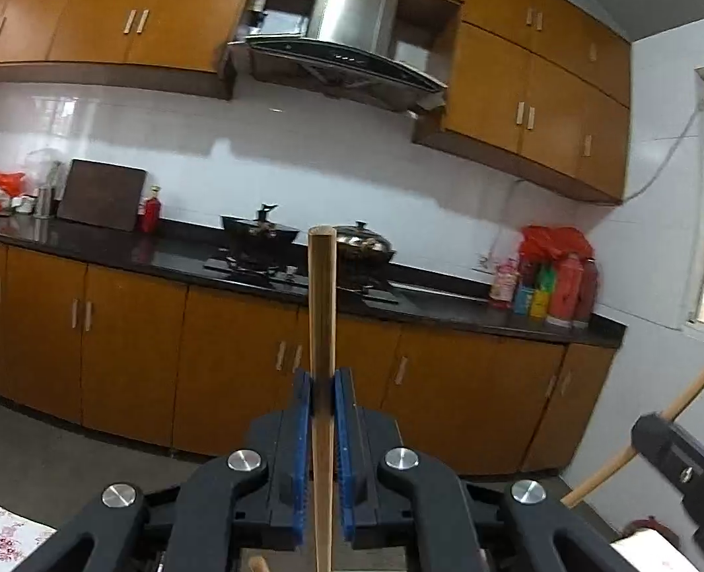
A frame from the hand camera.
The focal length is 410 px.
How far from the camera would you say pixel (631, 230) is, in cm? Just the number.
171.7
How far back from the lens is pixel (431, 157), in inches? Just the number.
75.6
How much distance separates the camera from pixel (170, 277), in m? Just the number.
1.246
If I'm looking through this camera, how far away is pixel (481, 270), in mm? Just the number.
2073
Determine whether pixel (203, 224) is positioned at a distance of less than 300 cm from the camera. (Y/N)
Y
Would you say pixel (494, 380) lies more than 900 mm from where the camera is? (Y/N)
Y
